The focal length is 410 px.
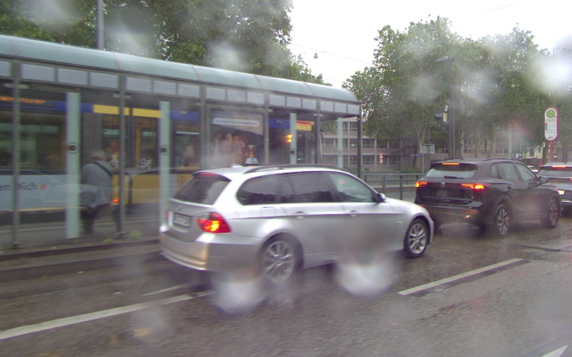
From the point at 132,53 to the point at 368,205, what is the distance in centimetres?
455

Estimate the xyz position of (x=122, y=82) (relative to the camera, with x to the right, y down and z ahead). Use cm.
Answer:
(-258, -146, 650)

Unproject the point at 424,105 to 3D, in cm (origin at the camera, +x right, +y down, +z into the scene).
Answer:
(1691, -860, 4913)

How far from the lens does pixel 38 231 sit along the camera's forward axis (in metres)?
7.03

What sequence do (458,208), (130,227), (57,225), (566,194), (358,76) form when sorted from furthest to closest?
(358,76) > (566,194) > (458,208) > (57,225) > (130,227)

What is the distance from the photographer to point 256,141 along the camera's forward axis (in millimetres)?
8024

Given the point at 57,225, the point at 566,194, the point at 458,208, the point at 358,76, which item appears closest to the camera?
the point at 57,225

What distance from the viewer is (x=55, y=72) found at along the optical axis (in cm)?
597

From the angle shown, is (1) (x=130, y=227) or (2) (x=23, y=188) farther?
(2) (x=23, y=188)

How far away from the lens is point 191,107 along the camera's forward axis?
8968mm

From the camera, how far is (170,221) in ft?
16.7

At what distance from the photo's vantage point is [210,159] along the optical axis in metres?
7.41

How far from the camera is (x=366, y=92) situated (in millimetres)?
51333

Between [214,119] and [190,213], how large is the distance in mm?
2952

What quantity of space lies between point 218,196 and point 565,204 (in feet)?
39.5

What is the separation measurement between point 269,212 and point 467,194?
528cm

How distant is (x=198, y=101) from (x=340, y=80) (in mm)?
48173

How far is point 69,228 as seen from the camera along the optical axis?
20.2 ft

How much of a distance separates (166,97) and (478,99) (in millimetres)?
51756

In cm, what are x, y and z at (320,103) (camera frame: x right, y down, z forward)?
(77, -162, 905)

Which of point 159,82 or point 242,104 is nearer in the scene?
point 159,82

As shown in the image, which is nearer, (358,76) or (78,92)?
(78,92)

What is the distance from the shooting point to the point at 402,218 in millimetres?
6280
